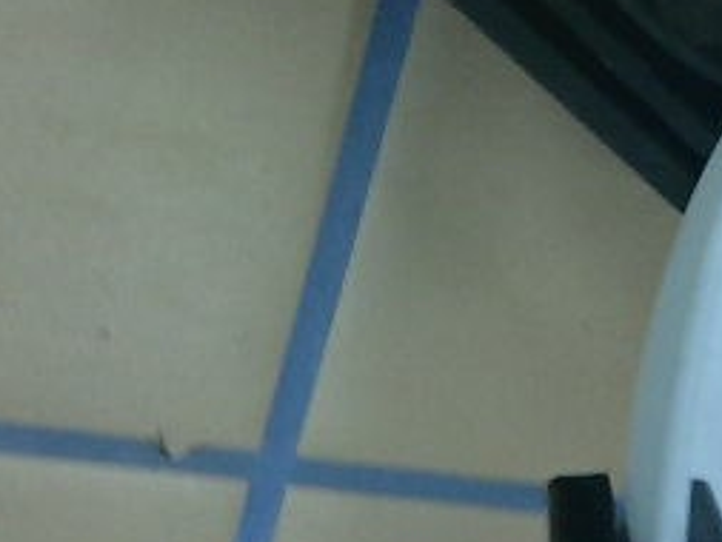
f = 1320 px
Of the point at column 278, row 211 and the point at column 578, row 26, the point at column 578, row 26 is higher.
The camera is 12.1 in above the work surface.
